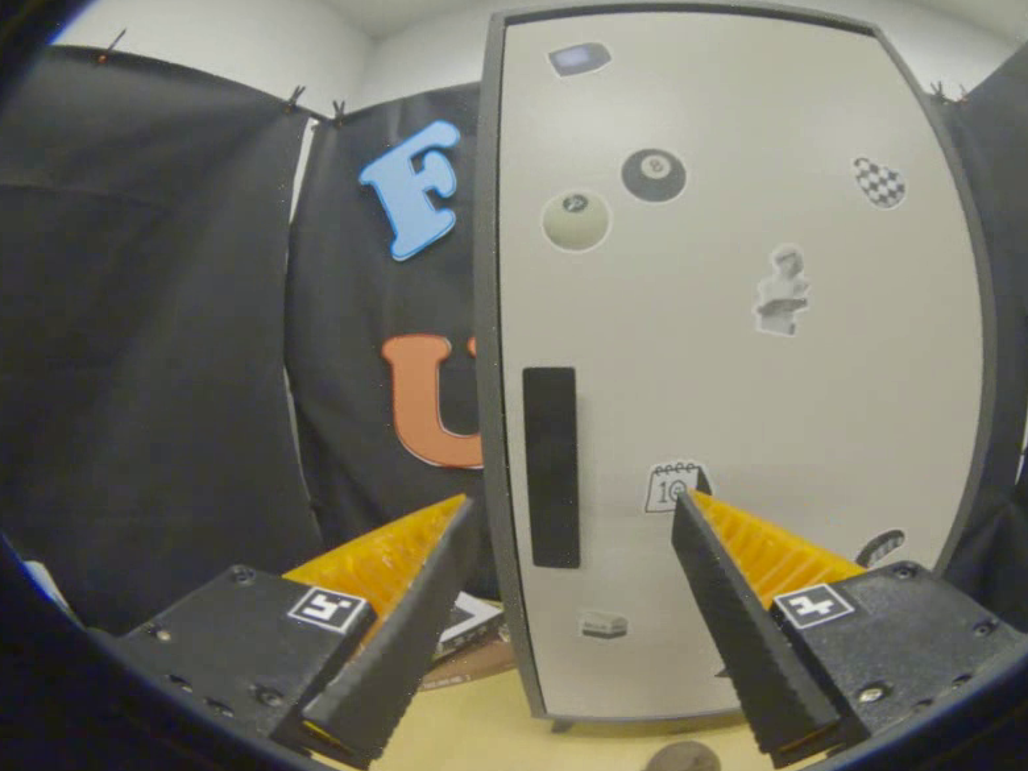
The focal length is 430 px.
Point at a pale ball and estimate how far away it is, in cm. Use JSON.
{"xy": [575, 220], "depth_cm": 27.2}
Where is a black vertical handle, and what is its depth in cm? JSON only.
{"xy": [552, 468], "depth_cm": 27.2}
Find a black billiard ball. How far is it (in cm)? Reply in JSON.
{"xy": [655, 175], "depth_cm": 26.1}
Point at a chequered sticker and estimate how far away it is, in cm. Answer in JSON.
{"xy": [881, 182], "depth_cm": 22.6}
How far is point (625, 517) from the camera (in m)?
0.265
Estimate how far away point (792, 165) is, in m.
0.241
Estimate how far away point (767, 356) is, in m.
0.247
